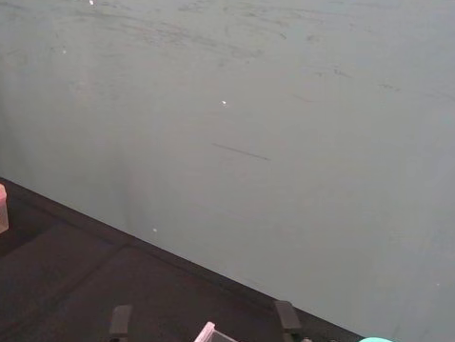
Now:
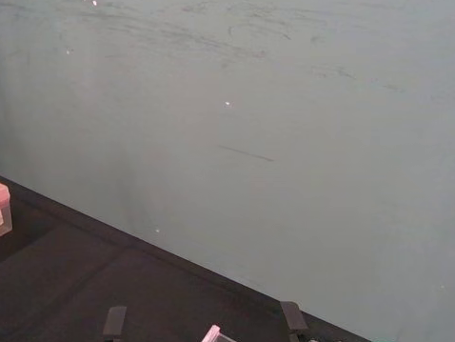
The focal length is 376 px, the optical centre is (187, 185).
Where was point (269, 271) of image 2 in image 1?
[266, 269]
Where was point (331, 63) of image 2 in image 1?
[327, 62]
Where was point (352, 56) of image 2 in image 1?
[348, 55]
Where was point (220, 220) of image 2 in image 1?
[217, 219]
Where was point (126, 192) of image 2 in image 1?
[123, 192]
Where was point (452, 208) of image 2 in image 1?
[447, 206]
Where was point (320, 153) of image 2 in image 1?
[316, 152]
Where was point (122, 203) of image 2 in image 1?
[119, 202]
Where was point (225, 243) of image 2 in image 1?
[222, 242]
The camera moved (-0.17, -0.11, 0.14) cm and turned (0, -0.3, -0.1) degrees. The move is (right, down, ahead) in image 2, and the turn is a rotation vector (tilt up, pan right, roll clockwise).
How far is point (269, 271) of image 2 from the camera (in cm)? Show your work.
Match in image 1: (266, 269)
Lens distortion: small
With the camera's turn undone = (266, 269) rotated by (0, 0.3, 0.1) degrees = (268, 269)
Parallax in y = 269 - 271 = -2 px, too small to triangulate
Depth ≈ 78.7 cm
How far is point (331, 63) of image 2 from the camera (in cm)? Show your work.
Match in image 1: (327, 62)
Lens distortion: small
With the camera's turn undone = (327, 62) rotated by (0, 0.3, 0.1) degrees = (329, 62)
Parallax in x = 329 - 331 = -2 px, too small to triangulate
Depth ≈ 56.3 cm
